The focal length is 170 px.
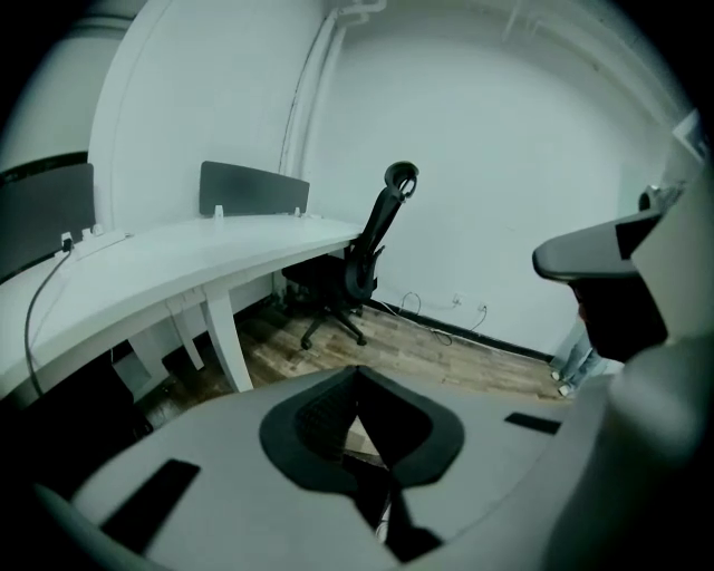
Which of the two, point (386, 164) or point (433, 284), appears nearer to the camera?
point (386, 164)

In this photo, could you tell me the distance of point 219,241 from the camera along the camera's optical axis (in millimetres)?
343

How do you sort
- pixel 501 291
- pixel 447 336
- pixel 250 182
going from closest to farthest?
pixel 250 182 → pixel 501 291 → pixel 447 336

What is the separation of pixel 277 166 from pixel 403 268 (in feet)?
4.143

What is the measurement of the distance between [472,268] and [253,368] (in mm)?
1722

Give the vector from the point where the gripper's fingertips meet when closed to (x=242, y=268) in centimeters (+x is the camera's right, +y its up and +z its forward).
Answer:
(-22.5, 8.5, 17.5)

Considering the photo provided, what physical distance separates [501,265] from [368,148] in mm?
1442

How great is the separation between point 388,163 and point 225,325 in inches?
56.00

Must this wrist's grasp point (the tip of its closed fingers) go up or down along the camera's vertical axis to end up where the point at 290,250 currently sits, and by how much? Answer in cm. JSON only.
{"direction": "up", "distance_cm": 14.1}

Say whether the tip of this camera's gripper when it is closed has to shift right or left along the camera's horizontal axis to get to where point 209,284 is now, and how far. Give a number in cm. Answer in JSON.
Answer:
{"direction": "left", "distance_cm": 27.6}

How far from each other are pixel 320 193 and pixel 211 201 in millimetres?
939

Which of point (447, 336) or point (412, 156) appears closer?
point (412, 156)

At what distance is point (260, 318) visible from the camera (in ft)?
3.970

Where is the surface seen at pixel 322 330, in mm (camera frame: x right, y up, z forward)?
(-260, -351, 1256)

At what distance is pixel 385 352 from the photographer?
116.1cm

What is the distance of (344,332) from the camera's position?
127.8cm

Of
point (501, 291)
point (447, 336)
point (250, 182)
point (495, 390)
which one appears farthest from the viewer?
point (447, 336)

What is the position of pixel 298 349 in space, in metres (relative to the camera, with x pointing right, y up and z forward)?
(-0.383, -0.425, 1.036)

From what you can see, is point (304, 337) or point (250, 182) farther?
point (304, 337)

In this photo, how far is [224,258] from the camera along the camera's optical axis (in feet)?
0.875

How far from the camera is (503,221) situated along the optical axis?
103.8cm

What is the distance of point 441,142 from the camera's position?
968mm

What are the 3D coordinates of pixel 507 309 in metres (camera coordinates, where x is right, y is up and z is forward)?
(1.377, -0.226, 1.244)

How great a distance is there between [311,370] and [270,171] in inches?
51.48

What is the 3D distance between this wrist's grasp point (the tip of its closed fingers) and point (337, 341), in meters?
1.140

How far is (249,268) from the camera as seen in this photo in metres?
0.327

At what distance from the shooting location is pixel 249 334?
3.417ft
